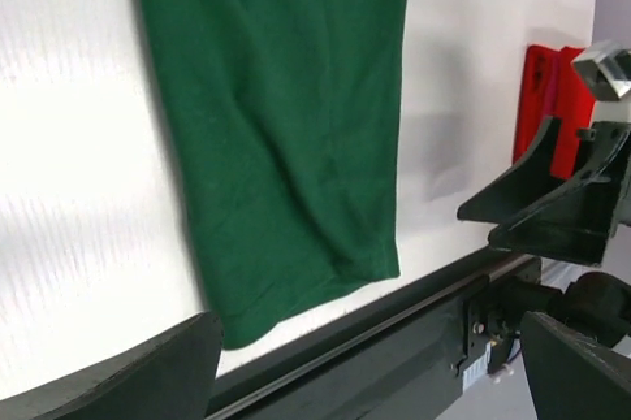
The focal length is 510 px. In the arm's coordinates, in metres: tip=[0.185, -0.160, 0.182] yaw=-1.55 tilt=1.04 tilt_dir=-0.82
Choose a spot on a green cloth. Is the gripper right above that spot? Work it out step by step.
Green cloth: at (276, 37)
Where the gripper would land: (102, 241)
Offset right in the image ~ 0.103 m
Offset up in the image ~ 0.103 m
Image right, in the arm's axes = (cos(yaw), sin(yaw)) = (cos(-1.55), sin(-1.55)) = (0.021, -1.000)
Image up, in the arm's axes = (-sin(yaw), cos(yaw)) = (1.000, 0.021)
Move = offset right * image right + offset up * image up = 0.103 * (0.021, -1.000) + 0.103 * (1.000, 0.021) = (0.105, -0.101) m
New position = tip + move = (0.185, -0.160) + (0.105, -0.101) = (0.290, -0.261) m
Distance to move = sqrt(0.105**2 + (-0.101)**2) = 0.146 m
Lined up (within 0.02 m)? 0.146 >= 0.02, so no
